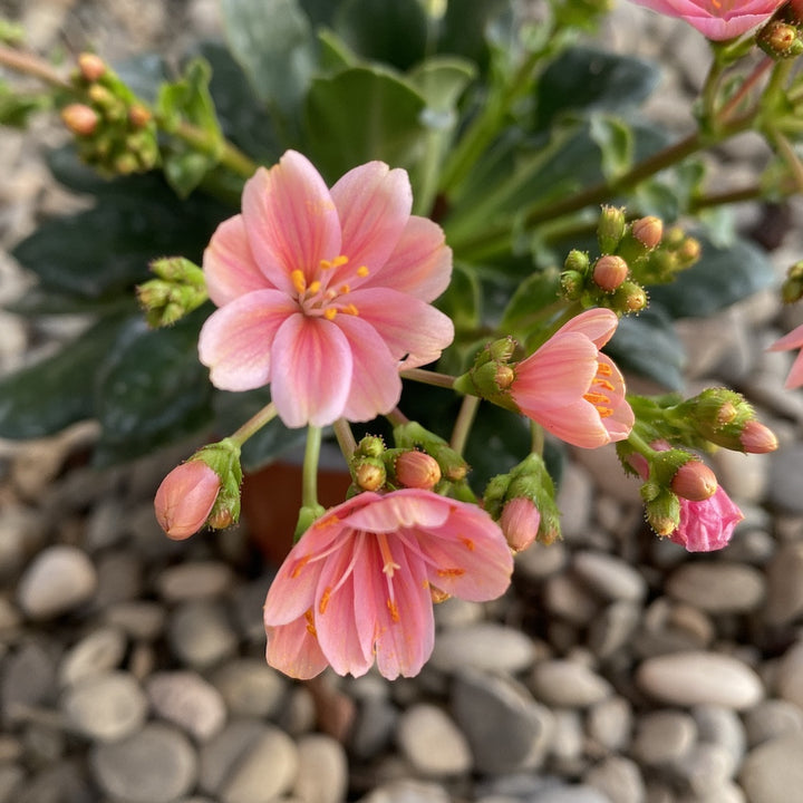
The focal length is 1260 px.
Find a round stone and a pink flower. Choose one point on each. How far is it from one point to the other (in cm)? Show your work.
Round stone: pixel (700, 679), depth ≈ 24.6 cm
Pink flower: pixel (323, 291), depth ≈ 16.3 cm
Difference in the image plane ≈ 9.7 cm
Depth difference = 24.6 - 16.3 = 8.3 cm
Distance = sqrt(difference in the image plane^2 + depth difference^2) = sqrt(9.7^2 + 8.3^2) = 12.8 cm
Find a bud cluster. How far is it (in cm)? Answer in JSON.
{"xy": [109, 121], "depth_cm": 19.9}
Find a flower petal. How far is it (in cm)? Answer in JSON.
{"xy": [290, 220], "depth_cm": 15.6}
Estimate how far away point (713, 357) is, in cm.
29.7
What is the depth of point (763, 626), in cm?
26.1
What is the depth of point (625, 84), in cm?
25.2
